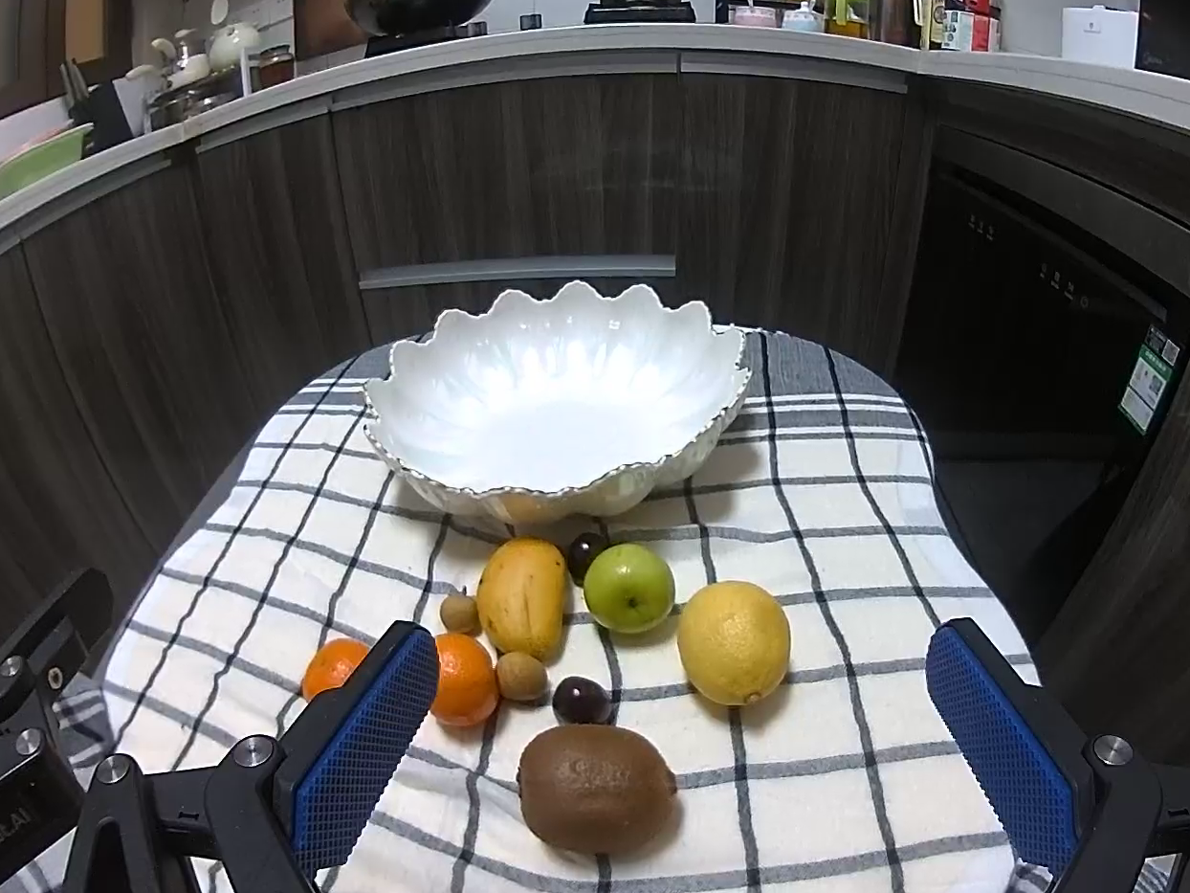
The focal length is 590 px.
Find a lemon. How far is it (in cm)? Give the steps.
Pixel: (733, 643)
Opposite edges: (679, 652), (790, 634)
Size in pixels = √((790 - 679)² + (652 - 634)²) = 112 px
Physical size ≈ 5.2 cm
Distance from the camera = focal length · physical size / size in pixels = 590 · 5.2 / 112 = 27.4 cm
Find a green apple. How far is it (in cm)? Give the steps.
Pixel: (628, 589)
Opposite edges: (595, 560), (664, 620)
Size in pixels = √((664 - 595)² + (620 - 560)²) = 91 px
Physical size ≈ 4.7 cm
Distance from the camera = focal length · physical size / size in pixels = 590 · 4.7 / 91 = 30.5 cm
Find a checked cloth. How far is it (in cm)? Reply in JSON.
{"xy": [818, 825], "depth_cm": 21.9}
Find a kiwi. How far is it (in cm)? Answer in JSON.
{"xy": [595, 789], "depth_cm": 19.3}
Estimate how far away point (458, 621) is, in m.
0.295
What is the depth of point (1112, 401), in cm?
42.9
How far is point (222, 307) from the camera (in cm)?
93.8
